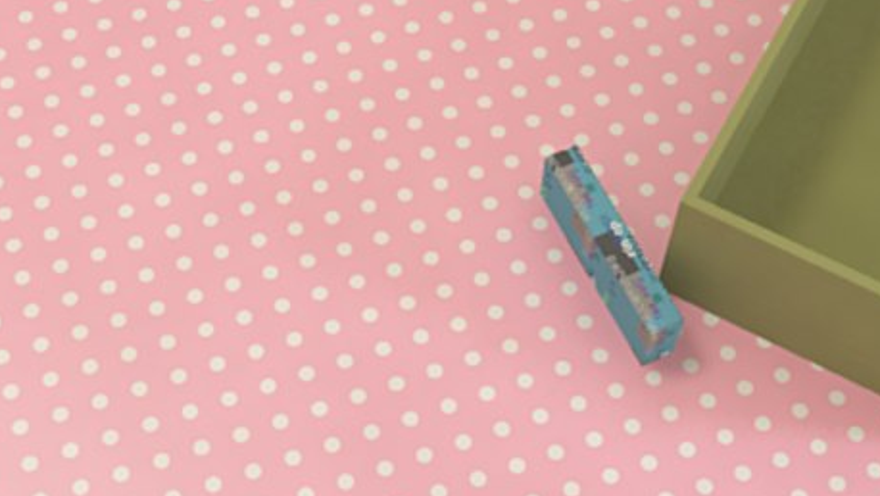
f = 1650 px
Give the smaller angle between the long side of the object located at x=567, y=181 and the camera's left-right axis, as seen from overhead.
approx. 64°
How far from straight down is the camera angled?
approx. 29°
